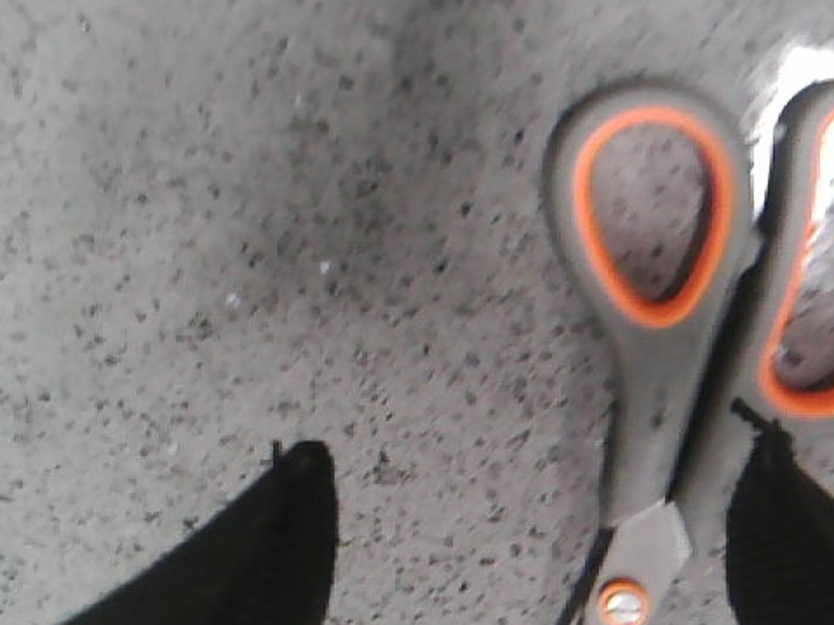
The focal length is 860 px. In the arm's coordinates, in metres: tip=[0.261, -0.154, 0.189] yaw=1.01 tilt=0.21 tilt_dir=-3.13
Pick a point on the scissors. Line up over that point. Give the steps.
Scissors: pixel (695, 349)
Spot straight below the gripper: (567, 361)
Error right in the image ~ 0.026 m
Error up in the image ~ 0.007 m
Image right, in the arm's axes = (cos(yaw), sin(yaw)) = (cos(1.01), sin(1.01)) = (0.532, 0.847)
Image up, in the arm's axes = (-sin(yaw), cos(yaw)) = (-0.847, 0.532)
Move = error right * image right + error up * image up = 0.026 * (0.532, 0.847) + 0.007 * (-0.847, 0.532) = (0.008, 0.026) m
Target = tip + move = (0.261, -0.154) + (0.008, 0.026) = (0.269, -0.128) m
Distance to move = sqrt(0.008**2 + 0.026**2) = 0.027 m
Lined up already (within 0.02 m)? 0.027 >= 0.02, so no
